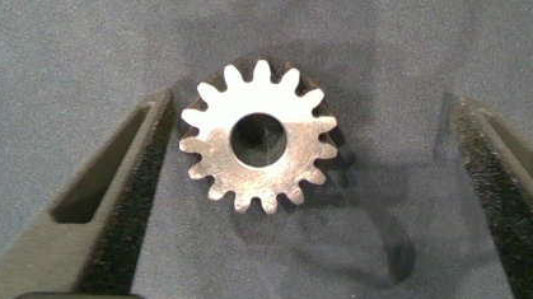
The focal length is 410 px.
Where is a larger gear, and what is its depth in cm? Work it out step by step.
Pixel: (260, 104)
Edges: (258, 61), (258, 197)
Span in the image = 197 - 61 = 136 px
Actual span ~ 3.6 cm
Distance = focal length * actual span / span in the image = 410 * 3.6 / 136 = 10.9 cm
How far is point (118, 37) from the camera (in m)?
0.129
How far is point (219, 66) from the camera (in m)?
0.132
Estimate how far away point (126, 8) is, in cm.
12.8
